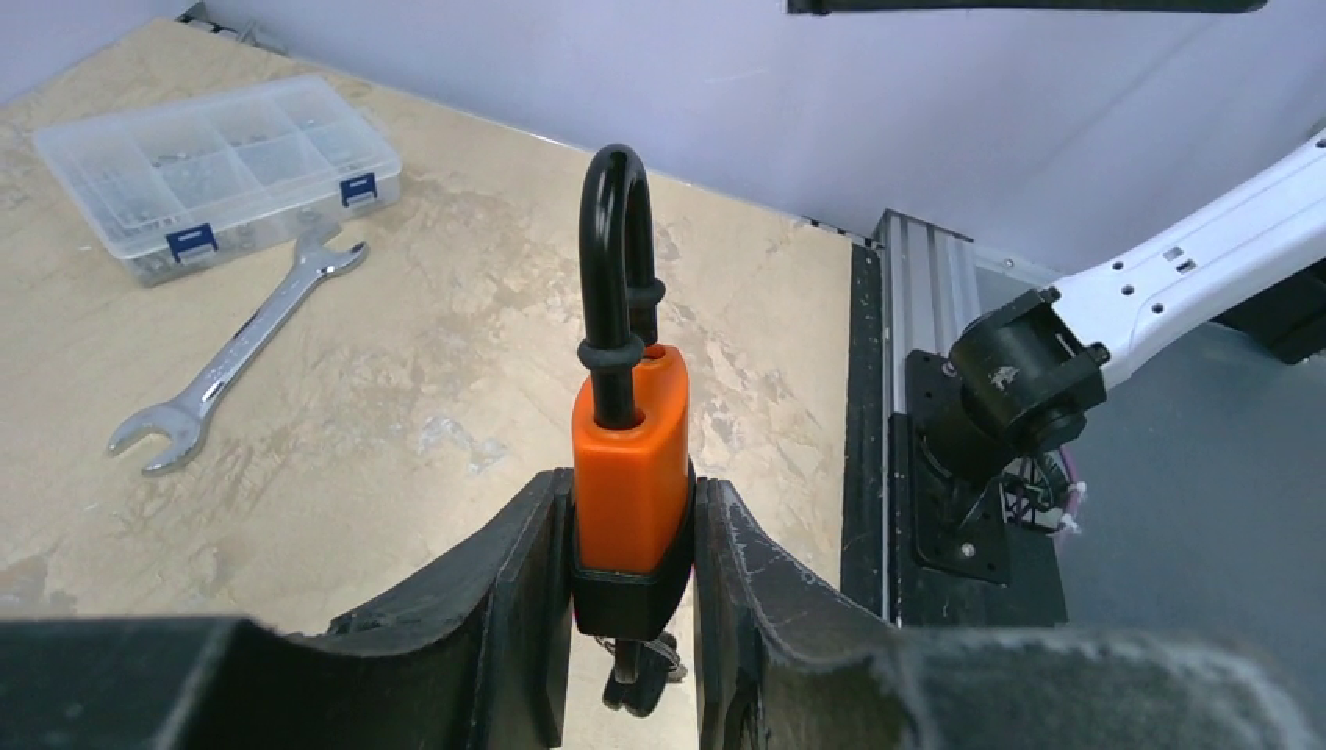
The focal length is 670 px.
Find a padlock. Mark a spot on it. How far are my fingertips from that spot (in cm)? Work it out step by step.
Where the fingertips would meet: pixel (637, 491), depth ≈ 14.8 cm
Padlock: pixel (632, 547), depth ≈ 11.6 cm
Ahead = object depth − fingertip depth = 11.6 − 14.8 = -3.2 cm
Right of the fingertips ≈ 0.1 cm
Down from the fingertips ≈ 0.4 cm
Distance = √(ahead² + right² + down²) = √((-3.2)² + 0.1² + 0.4²) = 3.2 cm
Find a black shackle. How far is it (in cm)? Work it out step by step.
Position in the image: (619, 285)
Edge pixels: (619, 429), (622, 146)
Apparent size = √((622 − 619)² + (429 − 146)²) = 283 px
Real size ≈ 4.4 cm
Depth = focal length × real size / apparent size = 670 × 4.4 / 283 = 10.4 cm
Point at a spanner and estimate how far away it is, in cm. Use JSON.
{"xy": [177, 417], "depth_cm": 39.6}
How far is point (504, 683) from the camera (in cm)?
7.2
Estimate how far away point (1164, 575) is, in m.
0.50
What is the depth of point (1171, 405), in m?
0.63
